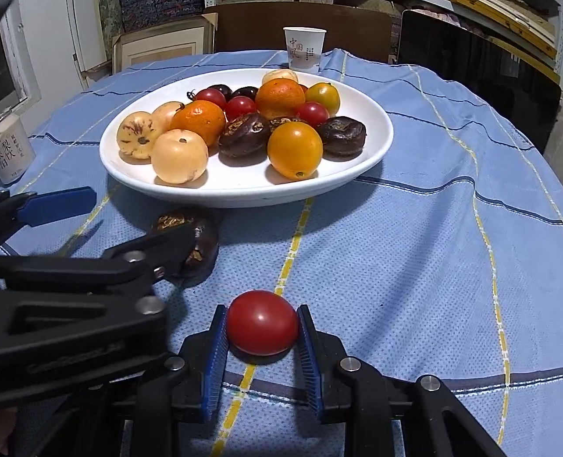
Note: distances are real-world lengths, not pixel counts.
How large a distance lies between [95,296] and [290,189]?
103 mm

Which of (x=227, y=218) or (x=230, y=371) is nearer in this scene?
(x=230, y=371)

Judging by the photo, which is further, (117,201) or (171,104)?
(171,104)

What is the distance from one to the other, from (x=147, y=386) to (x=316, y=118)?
219 millimetres

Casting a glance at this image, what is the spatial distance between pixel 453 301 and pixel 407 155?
0.510 feet

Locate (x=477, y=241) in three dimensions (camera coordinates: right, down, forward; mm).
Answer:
(147, 7, 164)

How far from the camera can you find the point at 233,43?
1.08 meters

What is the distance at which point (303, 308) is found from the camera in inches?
4.55

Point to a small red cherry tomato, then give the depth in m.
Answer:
(262, 328), 0.102 m

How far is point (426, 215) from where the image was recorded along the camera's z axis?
17.7 centimetres

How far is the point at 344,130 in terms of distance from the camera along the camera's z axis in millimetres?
198

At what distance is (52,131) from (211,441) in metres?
0.46

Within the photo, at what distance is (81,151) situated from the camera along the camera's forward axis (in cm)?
24.7

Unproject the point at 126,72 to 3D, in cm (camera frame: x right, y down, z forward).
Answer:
(-36.0, -38.4, 49.2)

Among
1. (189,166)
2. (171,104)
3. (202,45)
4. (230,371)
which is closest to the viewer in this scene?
(230,371)

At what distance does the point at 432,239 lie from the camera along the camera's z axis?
0.16 meters

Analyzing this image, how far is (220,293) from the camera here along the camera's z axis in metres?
0.14

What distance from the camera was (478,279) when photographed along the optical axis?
0.14 m

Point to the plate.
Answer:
[367, 157]
